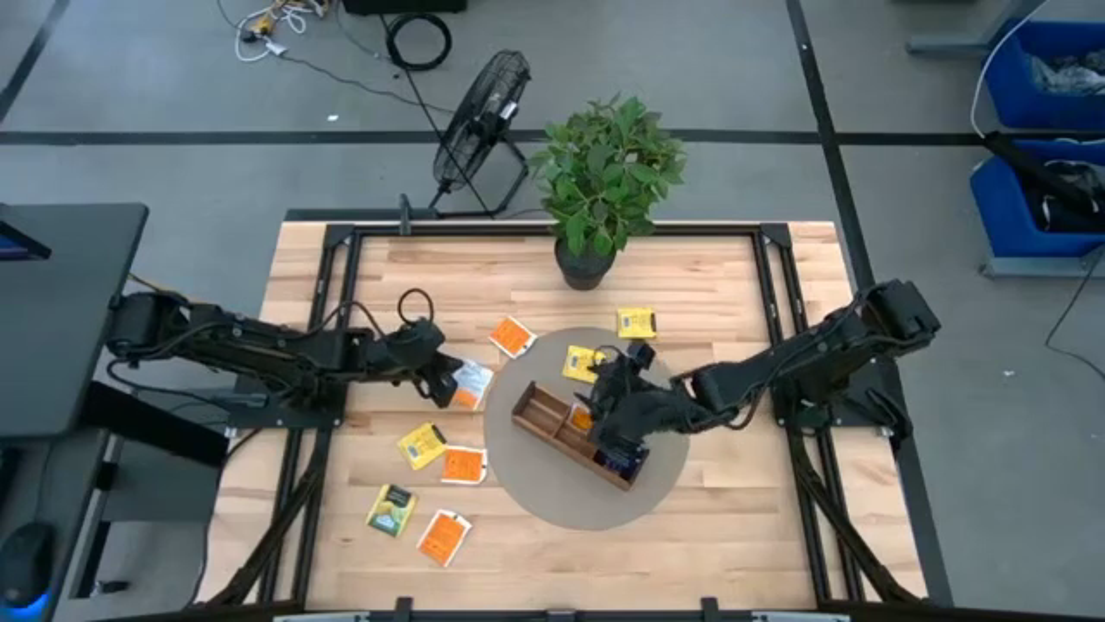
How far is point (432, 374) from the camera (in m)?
0.954
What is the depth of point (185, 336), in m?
0.700
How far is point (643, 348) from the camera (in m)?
0.864
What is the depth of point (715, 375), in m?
0.744
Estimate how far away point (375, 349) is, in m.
0.831
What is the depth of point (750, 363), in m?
0.725
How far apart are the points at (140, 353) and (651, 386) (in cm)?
68.5
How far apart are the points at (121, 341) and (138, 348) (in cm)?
2.5
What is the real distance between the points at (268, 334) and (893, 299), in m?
0.825
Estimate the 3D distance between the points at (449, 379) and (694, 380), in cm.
40.1
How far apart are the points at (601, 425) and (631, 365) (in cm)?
10.8
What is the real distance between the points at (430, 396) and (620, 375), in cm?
33.5
